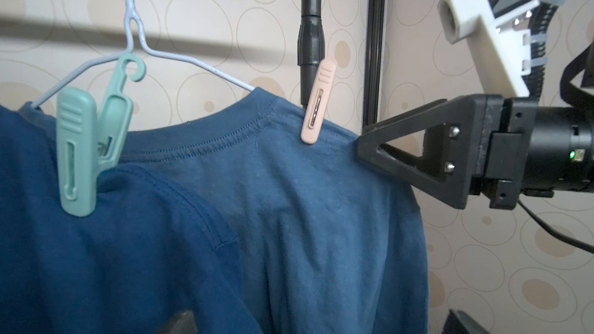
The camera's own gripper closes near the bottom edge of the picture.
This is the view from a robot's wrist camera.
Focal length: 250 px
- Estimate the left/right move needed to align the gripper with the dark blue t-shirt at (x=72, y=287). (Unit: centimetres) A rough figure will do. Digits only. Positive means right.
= -12
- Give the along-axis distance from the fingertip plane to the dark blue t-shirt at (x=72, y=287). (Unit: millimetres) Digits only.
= 23
